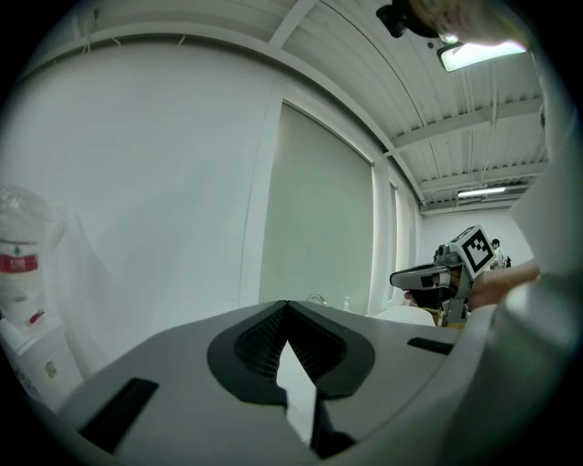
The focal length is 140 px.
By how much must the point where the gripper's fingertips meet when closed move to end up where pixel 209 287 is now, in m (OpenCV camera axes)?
(-0.350, 0.173, 0.403)

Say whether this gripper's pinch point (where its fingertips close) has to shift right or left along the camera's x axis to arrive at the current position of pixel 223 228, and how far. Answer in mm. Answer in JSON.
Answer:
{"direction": "left", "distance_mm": 294}

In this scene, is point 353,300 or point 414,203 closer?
point 353,300

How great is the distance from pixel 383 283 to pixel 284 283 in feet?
4.237

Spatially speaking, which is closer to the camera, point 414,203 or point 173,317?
point 173,317

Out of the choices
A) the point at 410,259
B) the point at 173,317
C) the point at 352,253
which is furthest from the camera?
the point at 410,259

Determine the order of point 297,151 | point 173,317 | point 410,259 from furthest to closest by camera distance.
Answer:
point 410,259 → point 297,151 → point 173,317

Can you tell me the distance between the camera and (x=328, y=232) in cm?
107.1

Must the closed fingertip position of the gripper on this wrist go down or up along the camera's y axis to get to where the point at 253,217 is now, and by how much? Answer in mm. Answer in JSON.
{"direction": "up", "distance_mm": 128}

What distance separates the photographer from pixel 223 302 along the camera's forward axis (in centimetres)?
53.8

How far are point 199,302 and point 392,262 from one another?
195.1 centimetres

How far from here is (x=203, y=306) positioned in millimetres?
493

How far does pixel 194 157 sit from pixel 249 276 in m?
0.595

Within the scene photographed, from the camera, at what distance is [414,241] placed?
7.645ft

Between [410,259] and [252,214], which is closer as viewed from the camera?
[252,214]

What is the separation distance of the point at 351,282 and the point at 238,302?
42.16 inches

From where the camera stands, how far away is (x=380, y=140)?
140.6 centimetres

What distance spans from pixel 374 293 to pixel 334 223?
1075mm

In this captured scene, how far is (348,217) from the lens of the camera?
1.227 meters

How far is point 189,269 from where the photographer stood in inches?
18.83

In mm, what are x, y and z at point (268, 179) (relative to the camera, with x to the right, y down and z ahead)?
(-112, -281, 680)

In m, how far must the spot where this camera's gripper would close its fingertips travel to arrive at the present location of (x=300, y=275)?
0.839

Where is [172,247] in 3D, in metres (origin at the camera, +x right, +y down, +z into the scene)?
(-0.465, 0.053, 0.448)

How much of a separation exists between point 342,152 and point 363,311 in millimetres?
1788

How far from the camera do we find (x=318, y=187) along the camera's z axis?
1.032 m

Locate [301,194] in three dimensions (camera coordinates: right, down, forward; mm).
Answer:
(85, -279, 945)

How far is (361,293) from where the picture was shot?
1.338 meters
